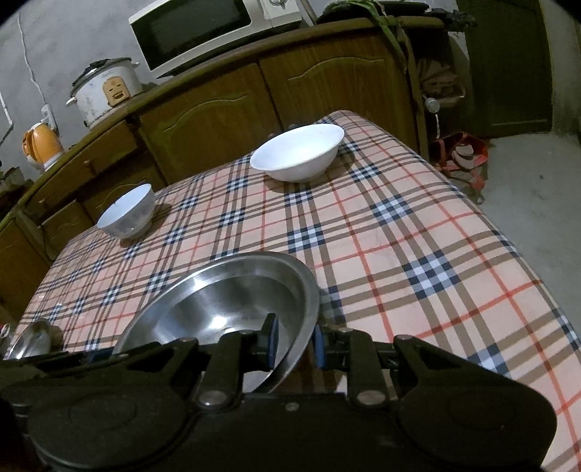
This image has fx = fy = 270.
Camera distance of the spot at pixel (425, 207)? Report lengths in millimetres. It's roughly 264 mm from the lens.
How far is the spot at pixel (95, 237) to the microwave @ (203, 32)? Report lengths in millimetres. Somewhere around 634 mm.
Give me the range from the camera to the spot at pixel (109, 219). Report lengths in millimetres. I'd say 450 mm.
